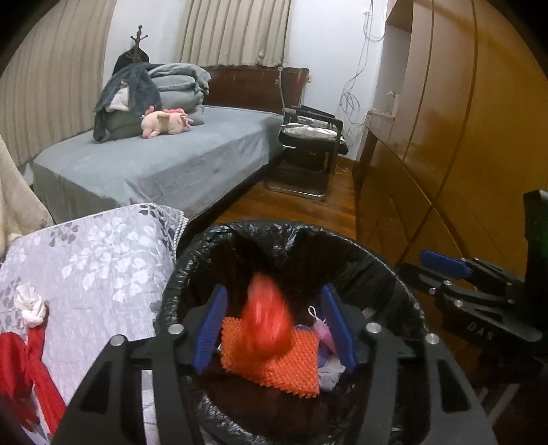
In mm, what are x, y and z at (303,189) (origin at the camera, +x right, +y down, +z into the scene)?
(231, -345, 1601)

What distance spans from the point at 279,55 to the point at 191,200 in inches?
78.22

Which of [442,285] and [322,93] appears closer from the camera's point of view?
[442,285]

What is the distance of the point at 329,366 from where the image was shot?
0.26 meters

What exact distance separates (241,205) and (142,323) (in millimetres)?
1194

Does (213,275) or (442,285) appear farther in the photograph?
(213,275)

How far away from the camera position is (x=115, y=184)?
1.675 ft

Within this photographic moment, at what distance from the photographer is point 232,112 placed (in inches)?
68.08

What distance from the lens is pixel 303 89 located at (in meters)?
1.84

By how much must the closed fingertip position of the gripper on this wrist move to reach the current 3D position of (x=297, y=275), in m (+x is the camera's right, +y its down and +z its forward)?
(0.040, 0.035, 0.214)

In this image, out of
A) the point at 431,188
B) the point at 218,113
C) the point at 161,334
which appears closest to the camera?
the point at 161,334

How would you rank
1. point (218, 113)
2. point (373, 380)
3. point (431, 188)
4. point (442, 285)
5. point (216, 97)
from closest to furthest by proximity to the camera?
point (373, 380), point (442, 285), point (431, 188), point (218, 113), point (216, 97)

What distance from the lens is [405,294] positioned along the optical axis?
0.850 ft

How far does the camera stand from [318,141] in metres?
1.28

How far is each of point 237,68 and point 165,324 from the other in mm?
2601

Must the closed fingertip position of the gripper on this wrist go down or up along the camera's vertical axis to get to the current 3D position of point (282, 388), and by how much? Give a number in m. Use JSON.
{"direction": "down", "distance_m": 0.152}

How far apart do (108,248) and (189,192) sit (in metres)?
0.61

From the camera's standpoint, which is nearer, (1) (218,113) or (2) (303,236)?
(2) (303,236)

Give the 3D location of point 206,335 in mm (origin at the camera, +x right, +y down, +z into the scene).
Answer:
(-29, 44, 79)

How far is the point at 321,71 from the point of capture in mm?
1694

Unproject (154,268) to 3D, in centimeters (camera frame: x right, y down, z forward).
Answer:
(-16.7, 4.9, 25.7)

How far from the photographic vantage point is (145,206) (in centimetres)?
35.4

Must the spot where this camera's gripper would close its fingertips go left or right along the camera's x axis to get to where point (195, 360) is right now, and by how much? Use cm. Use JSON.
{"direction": "left", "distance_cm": 2.8}

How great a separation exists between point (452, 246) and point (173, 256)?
54.7 cm

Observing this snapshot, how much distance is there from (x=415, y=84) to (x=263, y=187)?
126.1 centimetres

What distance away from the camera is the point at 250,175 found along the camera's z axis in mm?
1388

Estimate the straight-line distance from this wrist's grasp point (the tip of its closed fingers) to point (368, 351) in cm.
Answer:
7.6
